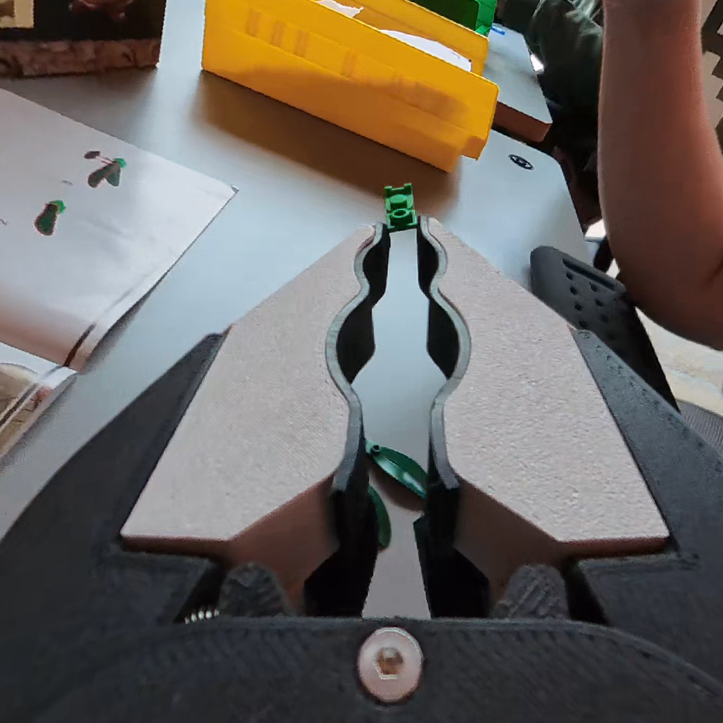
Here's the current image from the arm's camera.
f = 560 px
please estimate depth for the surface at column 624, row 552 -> 65mm
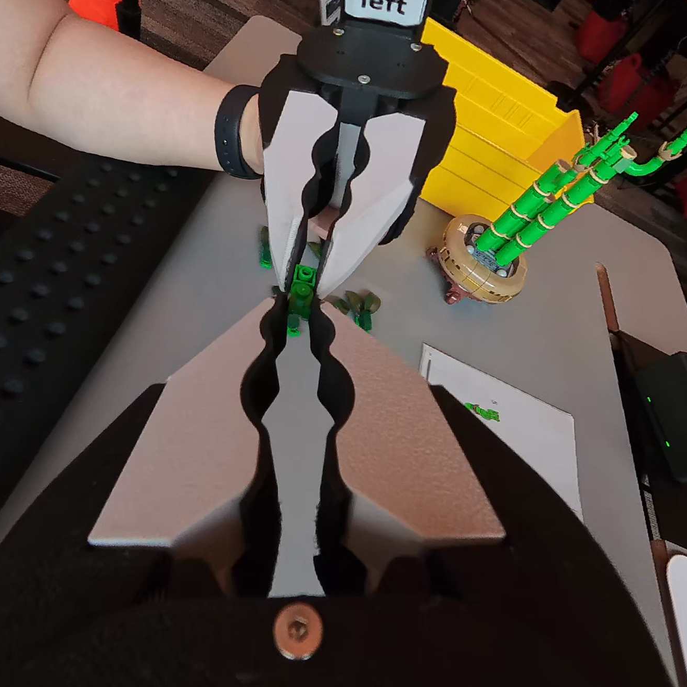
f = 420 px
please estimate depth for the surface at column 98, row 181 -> 315mm
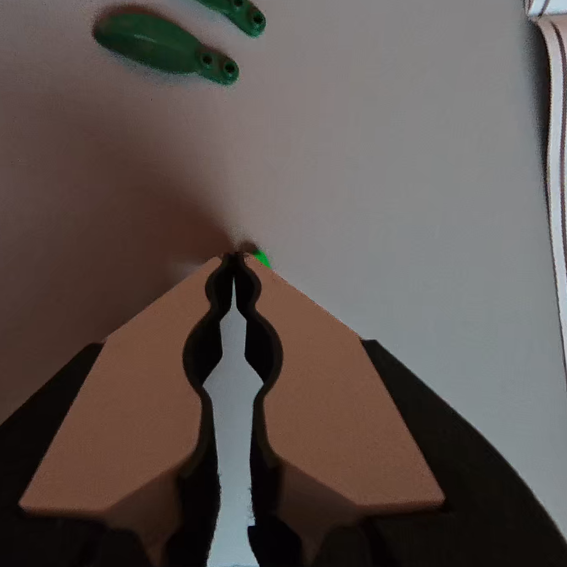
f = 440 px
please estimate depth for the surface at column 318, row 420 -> 78mm
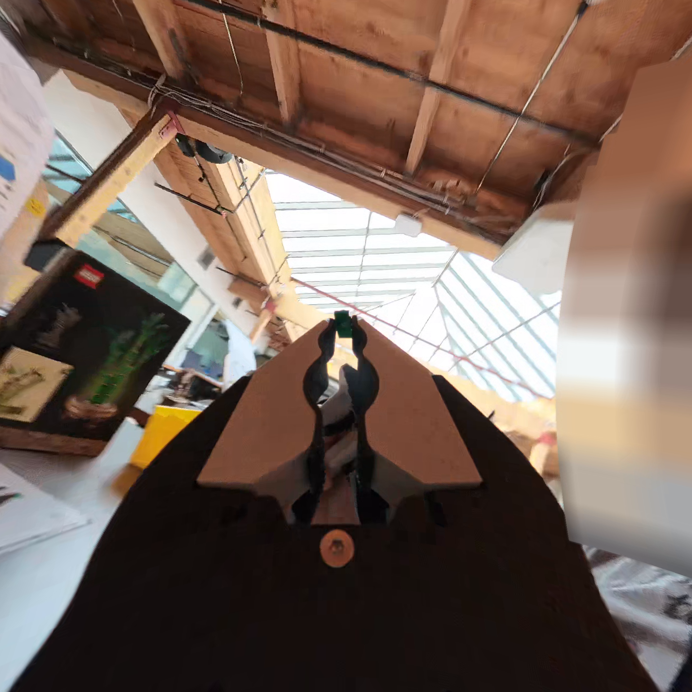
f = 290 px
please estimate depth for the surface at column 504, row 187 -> 2643mm
